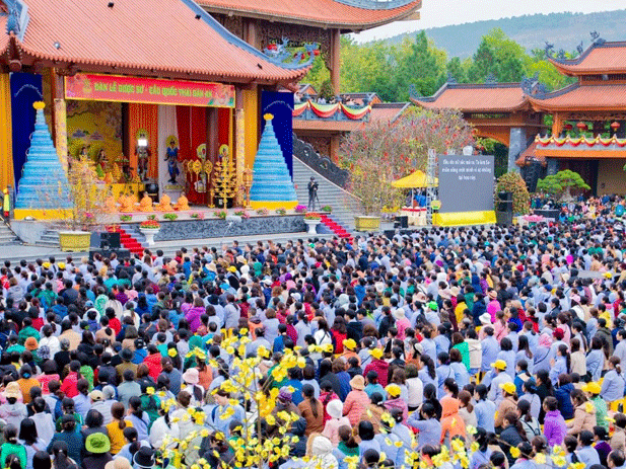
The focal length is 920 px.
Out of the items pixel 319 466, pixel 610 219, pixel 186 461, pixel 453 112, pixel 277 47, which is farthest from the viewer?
pixel 453 112

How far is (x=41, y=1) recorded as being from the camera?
25522 millimetres

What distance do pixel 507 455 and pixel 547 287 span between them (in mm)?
7513

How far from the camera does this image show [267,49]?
3648 centimetres

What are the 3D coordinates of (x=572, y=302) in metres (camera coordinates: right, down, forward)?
(3.71, 0.97, 13.14)

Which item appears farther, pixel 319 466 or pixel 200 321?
pixel 200 321

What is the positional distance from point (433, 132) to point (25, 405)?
3036cm

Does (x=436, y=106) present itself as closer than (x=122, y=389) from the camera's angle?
No

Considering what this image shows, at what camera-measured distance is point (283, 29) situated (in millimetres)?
36904

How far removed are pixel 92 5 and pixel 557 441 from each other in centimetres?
2221

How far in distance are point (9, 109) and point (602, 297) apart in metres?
16.8

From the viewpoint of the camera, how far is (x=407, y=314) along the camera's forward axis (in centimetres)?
1309

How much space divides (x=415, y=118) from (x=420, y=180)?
35.9ft

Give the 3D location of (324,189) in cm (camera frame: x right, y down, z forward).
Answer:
(38, -153, 3148)

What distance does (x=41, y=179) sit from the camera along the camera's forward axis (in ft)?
75.6

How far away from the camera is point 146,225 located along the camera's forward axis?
23206 millimetres

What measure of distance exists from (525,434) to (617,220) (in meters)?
20.6

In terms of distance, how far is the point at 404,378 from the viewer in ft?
30.1

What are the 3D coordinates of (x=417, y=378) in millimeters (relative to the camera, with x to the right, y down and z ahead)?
(1044, 1439, 9198)

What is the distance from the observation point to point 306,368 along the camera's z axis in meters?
8.94

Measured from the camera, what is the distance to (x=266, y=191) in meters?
27.2

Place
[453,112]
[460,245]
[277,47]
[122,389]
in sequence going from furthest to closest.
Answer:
[453,112] → [277,47] → [460,245] → [122,389]

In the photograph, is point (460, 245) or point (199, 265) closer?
point (199, 265)
